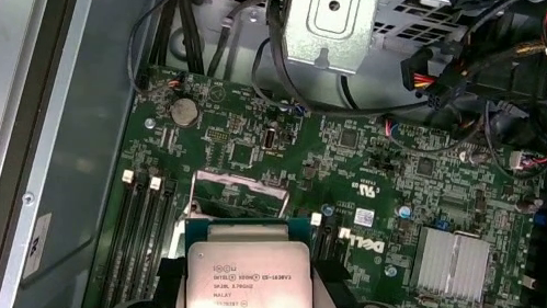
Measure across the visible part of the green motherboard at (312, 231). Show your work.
Real size ≈ 30.4 cm
Endpoints: (112, 188), (525, 278)
Size in pixels = √((525 - 112)² + (278 - 188)²) = 423 px
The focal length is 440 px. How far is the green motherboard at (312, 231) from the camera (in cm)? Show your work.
Distance from the camera = focal length × real size / size in pixels = 440 × 30.4 / 423 = 31.6 cm
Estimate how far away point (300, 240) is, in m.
0.15
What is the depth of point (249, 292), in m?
0.14
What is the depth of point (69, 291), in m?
0.30
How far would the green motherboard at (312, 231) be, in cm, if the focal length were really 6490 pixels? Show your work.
Distance from the camera = focal length × real size / size in pixels = 6490 × 30.4 / 423 = 466.4 cm
